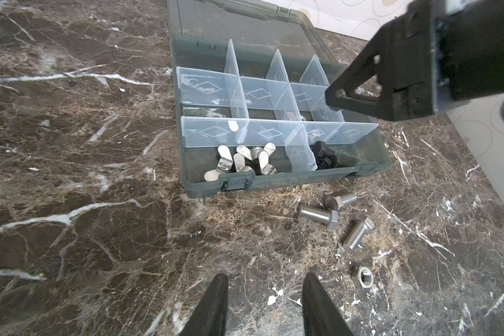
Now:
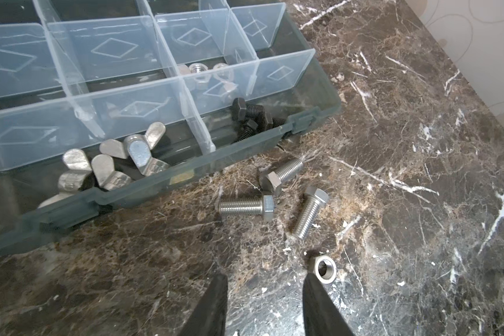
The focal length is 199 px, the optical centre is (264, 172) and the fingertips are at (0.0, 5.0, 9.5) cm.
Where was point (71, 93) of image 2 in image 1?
[248, 116]
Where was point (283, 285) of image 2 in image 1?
[332, 279]
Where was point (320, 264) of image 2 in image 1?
[362, 272]
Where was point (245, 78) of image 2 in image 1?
[330, 130]
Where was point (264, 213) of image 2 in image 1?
[330, 222]
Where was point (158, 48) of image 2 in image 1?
[280, 99]
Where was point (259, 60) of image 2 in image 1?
[345, 122]
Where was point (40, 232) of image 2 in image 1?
[220, 187]
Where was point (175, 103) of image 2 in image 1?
[286, 135]
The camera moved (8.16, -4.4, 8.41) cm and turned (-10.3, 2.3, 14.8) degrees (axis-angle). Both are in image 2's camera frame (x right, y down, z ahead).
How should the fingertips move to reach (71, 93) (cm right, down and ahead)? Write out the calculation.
Match in image 1: (248, 116)
Lens distortion: small
With the camera's turn undone = (248, 116) rotated by (10.3, -2.3, -14.8) degrees = (219, 83)
Shift in x = 219 - 71 = 148 px
Pixels from centre = 219 - 264 = -45 px
Depth = (focal length * move right - pixels from centre * move ahead) / shift = (199 * 8.16 - (-45) * 8.41) / 148 = (1623.84 - (-378.45)) / 148 = 2002.29 / 148 = 13.5 cm
Right of the camera ~ -13.2 cm
Down from the camera ~ -5.1 cm
From the fingertips = (right, down, depth) - fingertips = (-13.2, -5.1, 13.5) - (0.0, 5.0, 9.5) = (-13.2, -10.1, 4.0) cm
Between the fingers? no
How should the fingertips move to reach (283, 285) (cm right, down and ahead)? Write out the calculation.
Match in image 1: (332, 279)
Lens distortion: small
With the camera's turn undone = (332, 279) rotated by (10.3, -2.3, -14.8) degrees = (338, 218)
Shift in y = 218 - 285 = -67 px
Pixels from centre = 218 - 172 = 46 px
Depth = (focal length * move down - pixels from centre * move ahead) / shift = (199 * (-4.4) - 46 * 8.41) / (-67) = (-875.6 - 386.86) / (-67) = -1262.46 / (-67) = 18.8 cm
Right of the camera ~ 1.7 cm
Down from the camera ~ 10.1 cm
From the fingertips = (right, down, depth) - fingertips = (1.7, 10.1, 18.8) - (0.0, 5.0, 9.5) = (1.7, 5.1, 9.3) cm
Between the fingers? no
